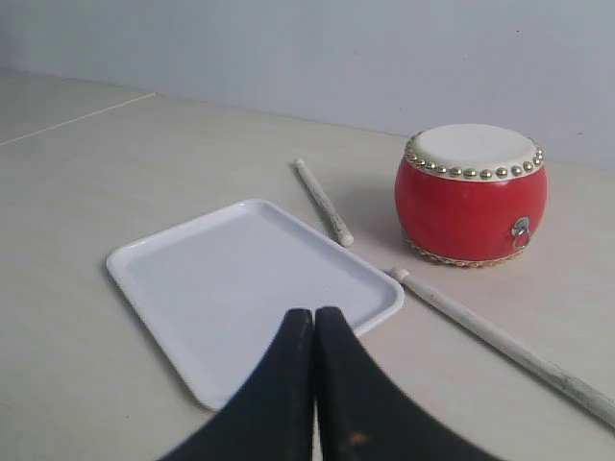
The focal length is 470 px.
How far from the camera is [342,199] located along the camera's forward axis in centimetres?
59.3

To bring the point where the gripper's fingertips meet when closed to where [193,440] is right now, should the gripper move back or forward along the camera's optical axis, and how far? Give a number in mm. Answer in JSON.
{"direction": "back", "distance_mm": 54}

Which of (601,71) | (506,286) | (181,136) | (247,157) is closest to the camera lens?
(506,286)

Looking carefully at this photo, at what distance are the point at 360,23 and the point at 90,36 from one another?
0.725 m

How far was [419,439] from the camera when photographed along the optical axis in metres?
0.064

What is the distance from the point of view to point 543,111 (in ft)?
2.062

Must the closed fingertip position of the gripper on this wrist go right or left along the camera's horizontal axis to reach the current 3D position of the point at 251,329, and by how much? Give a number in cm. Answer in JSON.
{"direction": "left", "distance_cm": 4.7}

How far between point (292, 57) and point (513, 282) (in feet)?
1.827

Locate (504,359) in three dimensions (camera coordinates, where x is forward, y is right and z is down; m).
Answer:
(0.358, 0.148, 0.111)

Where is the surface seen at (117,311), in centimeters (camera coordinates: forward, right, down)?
(42.9, -16.9, 9.0)

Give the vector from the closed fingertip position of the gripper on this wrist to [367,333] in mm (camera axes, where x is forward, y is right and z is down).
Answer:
(268, 49, 66)

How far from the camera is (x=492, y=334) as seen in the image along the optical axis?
37.5cm

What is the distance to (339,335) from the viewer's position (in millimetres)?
99

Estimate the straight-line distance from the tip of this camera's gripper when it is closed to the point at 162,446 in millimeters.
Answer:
244

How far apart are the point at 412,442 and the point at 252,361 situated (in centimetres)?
31.8

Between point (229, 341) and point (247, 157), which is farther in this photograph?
point (247, 157)

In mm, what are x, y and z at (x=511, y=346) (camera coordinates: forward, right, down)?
(363, 156, 102)

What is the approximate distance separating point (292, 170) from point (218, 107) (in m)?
0.352

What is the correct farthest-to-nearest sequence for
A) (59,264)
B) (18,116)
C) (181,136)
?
(18,116) > (181,136) > (59,264)

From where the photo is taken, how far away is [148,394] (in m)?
0.348

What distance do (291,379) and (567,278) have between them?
42.8 cm

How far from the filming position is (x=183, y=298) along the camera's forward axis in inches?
17.21

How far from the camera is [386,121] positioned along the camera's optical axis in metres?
0.773

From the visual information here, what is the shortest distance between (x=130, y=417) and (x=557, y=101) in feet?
1.960

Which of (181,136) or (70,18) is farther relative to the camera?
(70,18)

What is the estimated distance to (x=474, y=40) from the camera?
63.9 centimetres

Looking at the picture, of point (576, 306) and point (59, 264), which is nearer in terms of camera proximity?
point (576, 306)
